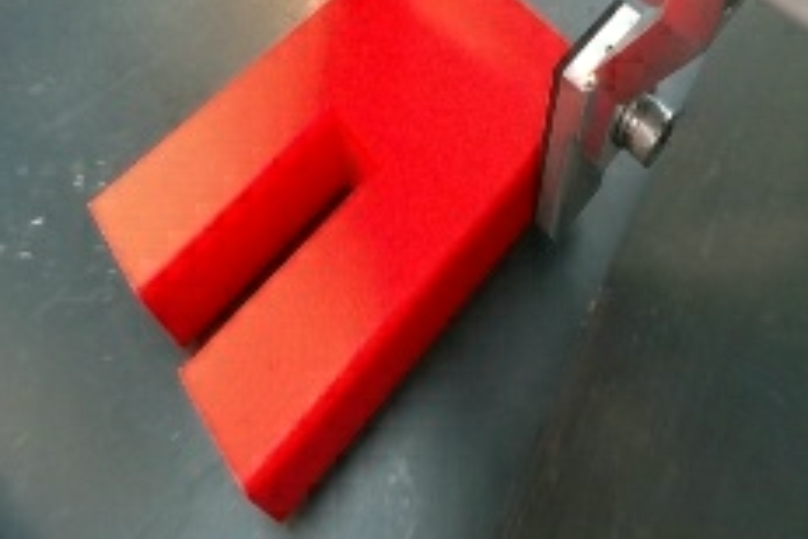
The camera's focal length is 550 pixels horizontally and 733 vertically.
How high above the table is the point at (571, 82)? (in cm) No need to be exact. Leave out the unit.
4
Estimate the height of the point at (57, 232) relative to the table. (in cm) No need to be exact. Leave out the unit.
0
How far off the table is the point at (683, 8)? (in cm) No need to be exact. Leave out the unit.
6
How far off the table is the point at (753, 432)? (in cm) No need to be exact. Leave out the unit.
4
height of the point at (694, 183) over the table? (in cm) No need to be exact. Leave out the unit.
2
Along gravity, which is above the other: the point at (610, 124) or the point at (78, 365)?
point at (610, 124)
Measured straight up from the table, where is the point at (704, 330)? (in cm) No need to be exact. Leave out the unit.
3
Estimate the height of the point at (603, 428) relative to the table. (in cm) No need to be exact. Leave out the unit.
2
